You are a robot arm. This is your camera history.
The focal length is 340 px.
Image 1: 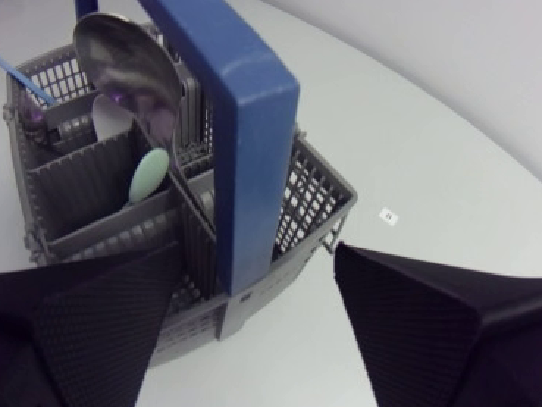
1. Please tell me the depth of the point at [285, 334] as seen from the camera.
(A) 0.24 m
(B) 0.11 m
(A) 0.24 m
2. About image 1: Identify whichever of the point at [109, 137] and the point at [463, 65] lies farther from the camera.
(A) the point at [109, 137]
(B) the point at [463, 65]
(B) the point at [463, 65]
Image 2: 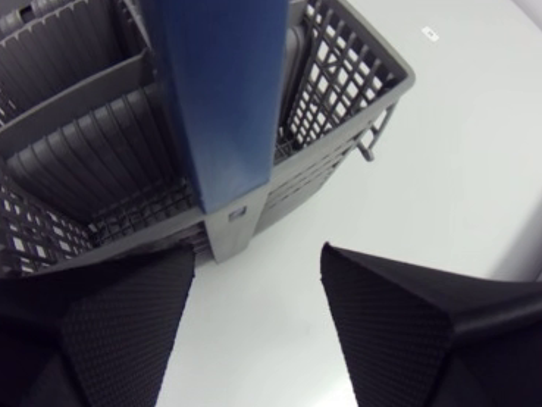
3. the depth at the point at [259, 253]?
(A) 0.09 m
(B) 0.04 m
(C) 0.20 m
(C) 0.20 m
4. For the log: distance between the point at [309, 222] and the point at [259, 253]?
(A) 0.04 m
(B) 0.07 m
(A) 0.04 m
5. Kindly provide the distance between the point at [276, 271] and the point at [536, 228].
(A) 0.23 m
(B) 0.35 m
(A) 0.23 m
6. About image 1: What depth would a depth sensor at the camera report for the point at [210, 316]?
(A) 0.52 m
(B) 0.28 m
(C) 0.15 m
(C) 0.15 m
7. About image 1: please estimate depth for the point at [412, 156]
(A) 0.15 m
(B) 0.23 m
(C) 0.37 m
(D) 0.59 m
(C) 0.37 m
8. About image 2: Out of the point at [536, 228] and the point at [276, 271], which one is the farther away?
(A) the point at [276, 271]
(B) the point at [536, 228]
(B) the point at [536, 228]
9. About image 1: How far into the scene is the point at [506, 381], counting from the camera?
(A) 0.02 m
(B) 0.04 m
(B) 0.04 m
